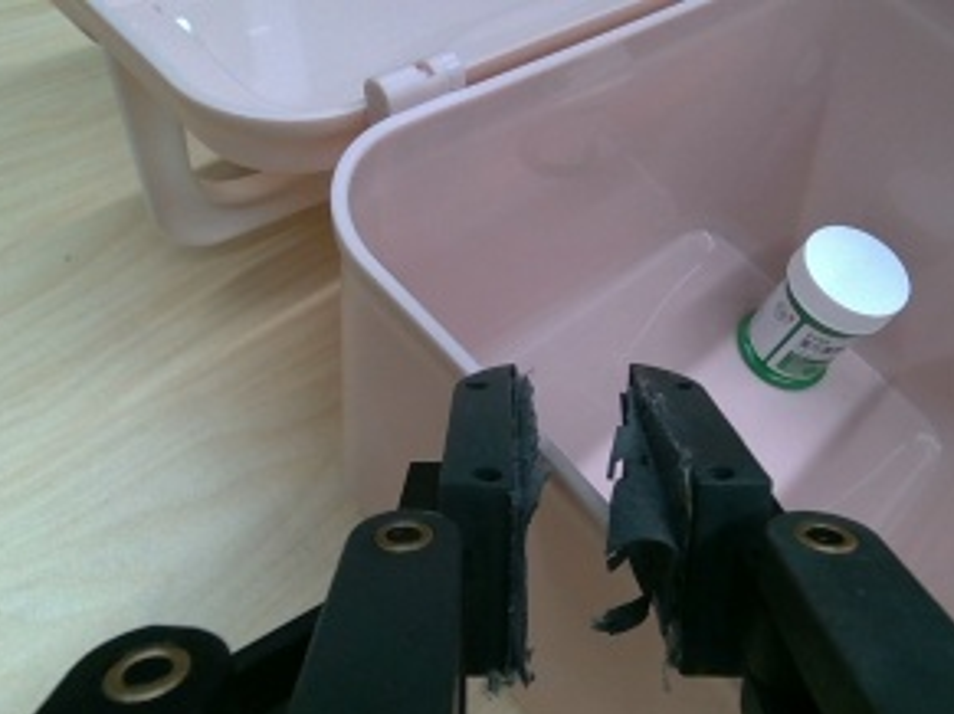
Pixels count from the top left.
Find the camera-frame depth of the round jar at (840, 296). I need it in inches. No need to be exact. 10
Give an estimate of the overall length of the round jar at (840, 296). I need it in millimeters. 65
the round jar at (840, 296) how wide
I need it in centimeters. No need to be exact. 3
